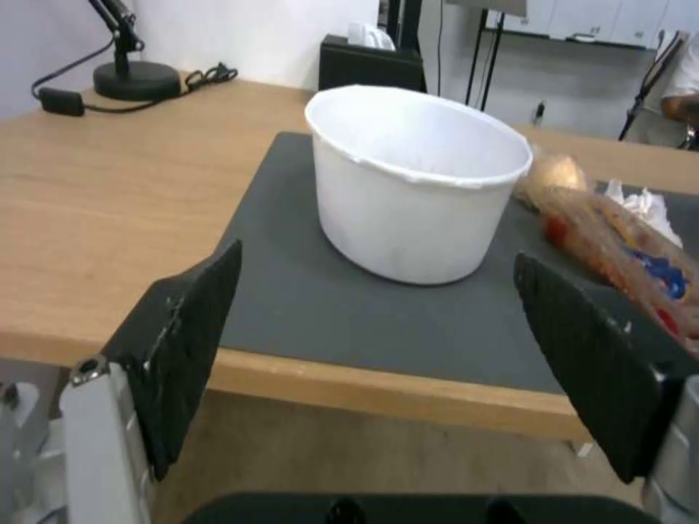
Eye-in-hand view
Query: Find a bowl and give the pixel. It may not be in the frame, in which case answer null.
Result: 416,183
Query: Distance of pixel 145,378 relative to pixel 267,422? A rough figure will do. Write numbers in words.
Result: one hundred sixteen centimetres
